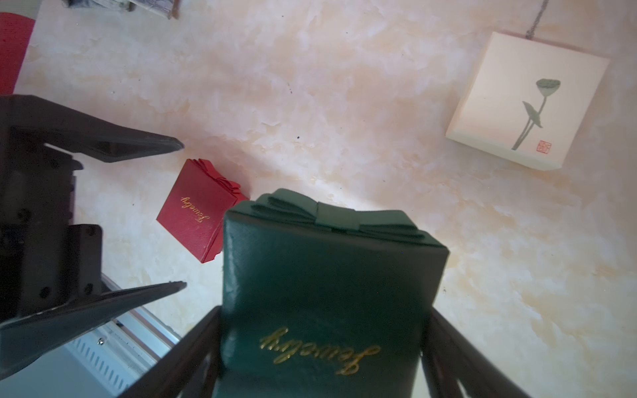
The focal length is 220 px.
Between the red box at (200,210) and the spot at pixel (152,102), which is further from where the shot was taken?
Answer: the spot at pixel (152,102)
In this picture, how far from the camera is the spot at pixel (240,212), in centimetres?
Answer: 7.8 cm
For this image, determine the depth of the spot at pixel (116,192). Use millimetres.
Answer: 339 mm
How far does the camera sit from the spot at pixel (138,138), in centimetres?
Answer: 15.6 cm
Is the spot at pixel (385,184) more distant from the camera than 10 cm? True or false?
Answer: true
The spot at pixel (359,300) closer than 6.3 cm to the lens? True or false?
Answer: false
